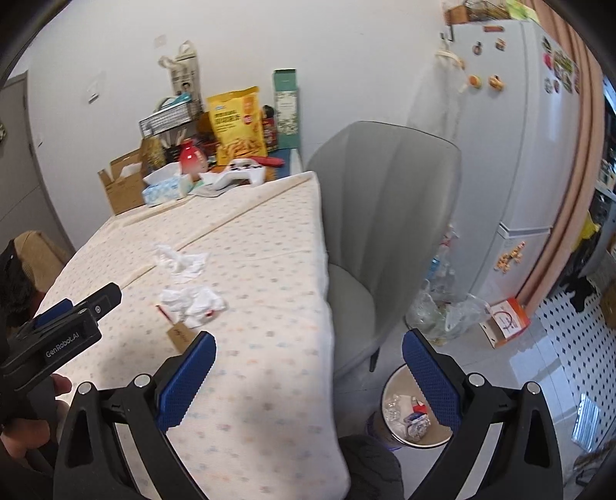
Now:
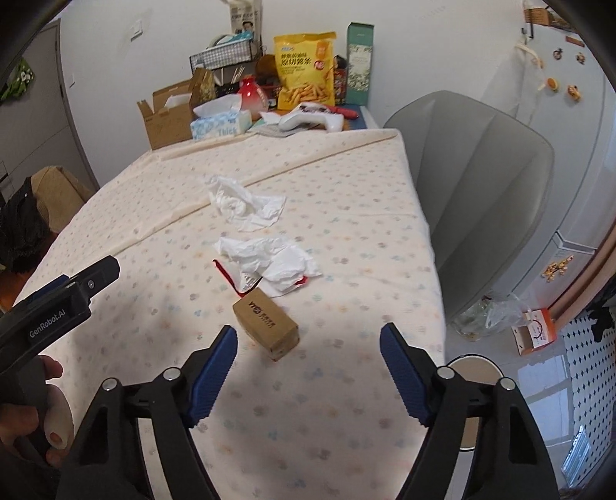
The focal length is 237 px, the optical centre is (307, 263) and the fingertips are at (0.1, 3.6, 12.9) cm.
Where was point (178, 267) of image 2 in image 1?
[138, 313]
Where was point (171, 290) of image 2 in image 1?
[134, 329]
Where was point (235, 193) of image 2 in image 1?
[170, 256]
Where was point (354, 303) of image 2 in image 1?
[248, 325]
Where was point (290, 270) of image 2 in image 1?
[200, 307]
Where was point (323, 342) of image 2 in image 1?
[225, 353]
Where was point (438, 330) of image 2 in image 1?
[313, 338]
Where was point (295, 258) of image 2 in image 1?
[205, 298]
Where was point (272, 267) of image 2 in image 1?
[190, 306]
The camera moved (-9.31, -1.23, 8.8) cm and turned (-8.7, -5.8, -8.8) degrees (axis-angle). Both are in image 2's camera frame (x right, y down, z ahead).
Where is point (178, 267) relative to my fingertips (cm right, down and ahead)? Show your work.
Same point in image 1: (138, 313)
Lens distortion: too large to triangulate
Depth ≈ 23.8 cm
Right of the camera ≈ -14.5 cm
Down from the camera ≈ 0.4 cm
Offset = (right, down, depth) - fingertips = (-14.5, 0.4, 23.8) - (0.1, 3.6, 12.9) = (-14.6, -3.2, 10.9) cm
Between the fingers? no
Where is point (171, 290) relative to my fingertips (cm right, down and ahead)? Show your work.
Same point in image 1: (134, 329)
Lens distortion: too large to triangulate
Depth ≈ 21.8 cm
Right of the camera ≈ -14.2 cm
Down from the camera ≈ 2.8 cm
Offset = (right, down, depth) - fingertips = (-14.2, 2.8, 21.8) - (0.1, 3.6, 12.9) = (-14.3, -0.8, 8.9) cm
Between the fingers? no
